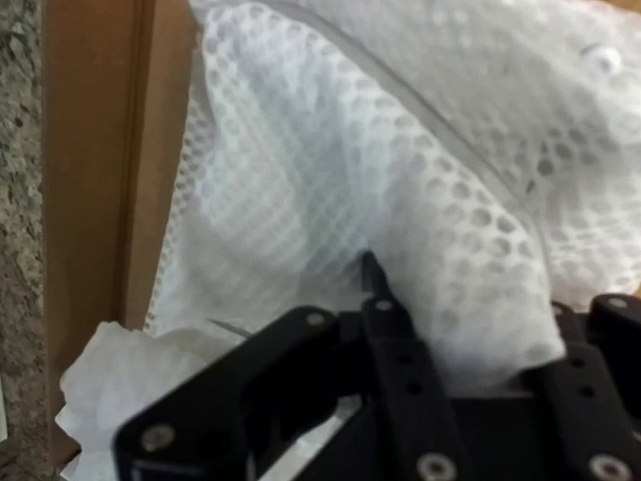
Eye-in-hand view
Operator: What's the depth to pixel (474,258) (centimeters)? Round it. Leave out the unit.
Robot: 11
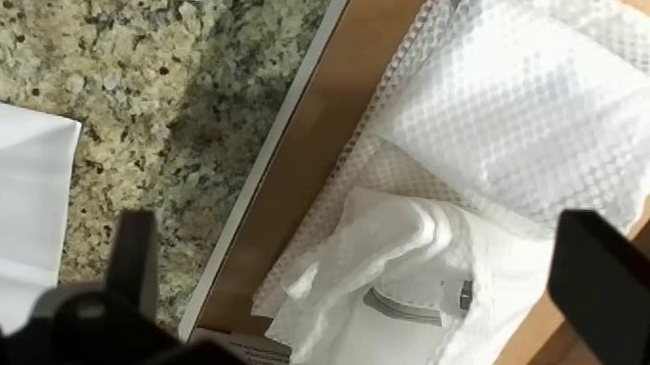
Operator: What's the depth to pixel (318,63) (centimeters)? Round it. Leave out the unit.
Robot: 43
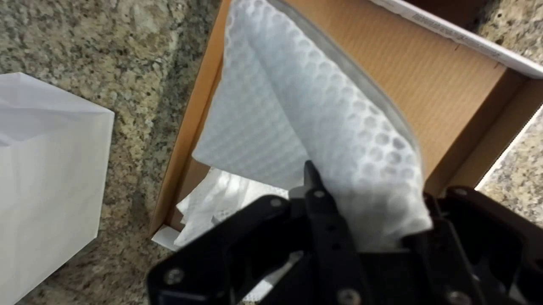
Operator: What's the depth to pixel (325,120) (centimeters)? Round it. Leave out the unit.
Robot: 13
